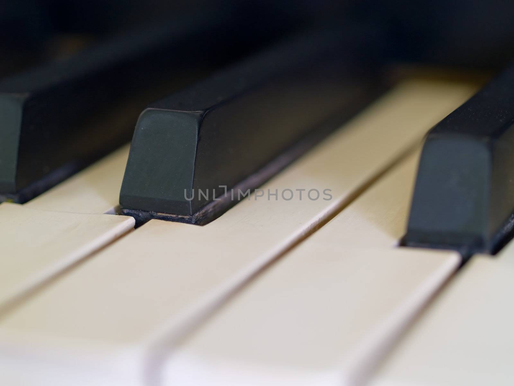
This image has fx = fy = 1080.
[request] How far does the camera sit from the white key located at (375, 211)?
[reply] 6.2 inches.
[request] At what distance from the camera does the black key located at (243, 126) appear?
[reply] 6.9 inches.
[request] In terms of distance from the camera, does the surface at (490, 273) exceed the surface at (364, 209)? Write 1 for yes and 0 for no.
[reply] 0
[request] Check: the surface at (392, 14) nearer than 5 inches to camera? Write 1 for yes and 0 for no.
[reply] 0
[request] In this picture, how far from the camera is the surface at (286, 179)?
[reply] 7.0 inches.
